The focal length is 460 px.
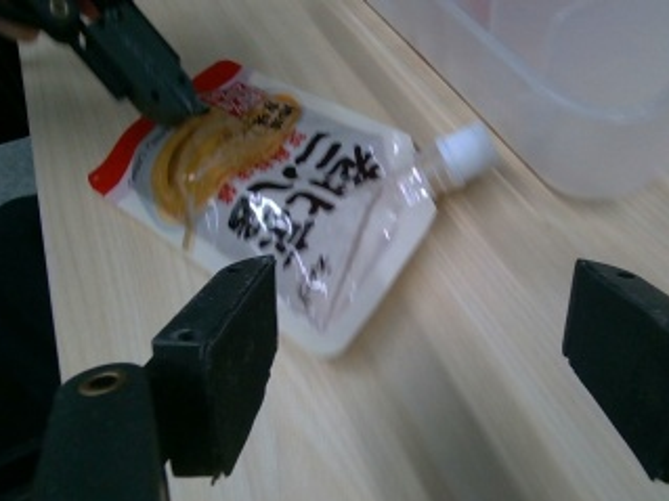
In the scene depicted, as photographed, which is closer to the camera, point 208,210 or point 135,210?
point 208,210

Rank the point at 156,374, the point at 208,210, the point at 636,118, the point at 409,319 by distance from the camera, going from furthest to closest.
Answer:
the point at 208,210
the point at 409,319
the point at 636,118
the point at 156,374

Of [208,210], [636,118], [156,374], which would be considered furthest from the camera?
[208,210]

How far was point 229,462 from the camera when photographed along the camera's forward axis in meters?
0.07

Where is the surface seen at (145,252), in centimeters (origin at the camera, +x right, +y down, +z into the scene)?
(-7.9, 0.1, 20.1)

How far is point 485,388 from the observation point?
13.4 centimetres

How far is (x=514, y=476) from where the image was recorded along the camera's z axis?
12.1 centimetres

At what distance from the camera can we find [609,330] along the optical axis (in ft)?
0.26

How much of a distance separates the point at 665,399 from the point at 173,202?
0.595ft

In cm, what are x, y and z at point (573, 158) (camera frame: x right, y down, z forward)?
(7.3, -2.8, 13.3)

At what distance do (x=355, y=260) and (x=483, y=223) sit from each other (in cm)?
4.9

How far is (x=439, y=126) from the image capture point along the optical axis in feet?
0.63

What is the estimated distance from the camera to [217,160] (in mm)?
192

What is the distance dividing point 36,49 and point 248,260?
0.32 meters

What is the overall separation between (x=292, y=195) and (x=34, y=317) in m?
0.18

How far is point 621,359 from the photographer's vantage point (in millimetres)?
75

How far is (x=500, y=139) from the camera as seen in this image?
0.18m

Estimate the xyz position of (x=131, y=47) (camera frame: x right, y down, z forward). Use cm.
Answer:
(-6.9, -7.0, 16.3)

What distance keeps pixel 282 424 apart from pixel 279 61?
18.5 centimetres

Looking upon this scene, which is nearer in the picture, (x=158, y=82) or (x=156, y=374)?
(x=156, y=374)

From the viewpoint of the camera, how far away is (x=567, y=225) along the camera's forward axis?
153mm

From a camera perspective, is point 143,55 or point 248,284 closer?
point 248,284

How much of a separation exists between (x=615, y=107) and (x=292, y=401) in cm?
16.5
